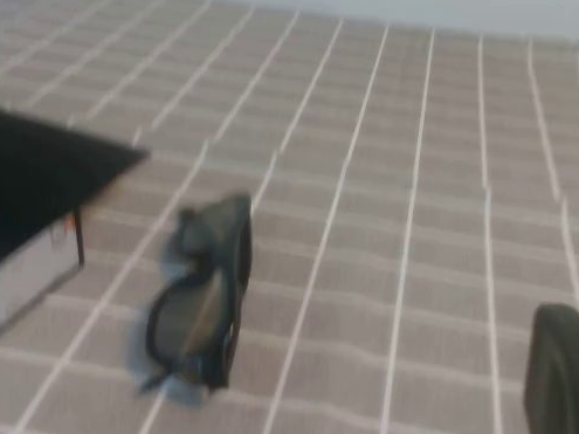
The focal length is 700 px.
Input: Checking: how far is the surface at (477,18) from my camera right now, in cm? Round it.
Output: I'd say 74 cm.
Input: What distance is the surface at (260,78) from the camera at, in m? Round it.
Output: Looks like 0.61 m.
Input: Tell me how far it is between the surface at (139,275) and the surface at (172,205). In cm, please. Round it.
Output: It comes to 7 cm.
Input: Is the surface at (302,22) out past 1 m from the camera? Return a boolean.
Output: False
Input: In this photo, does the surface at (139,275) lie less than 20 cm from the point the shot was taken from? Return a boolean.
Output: False
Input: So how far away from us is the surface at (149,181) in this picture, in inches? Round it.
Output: The depth is 18 in.
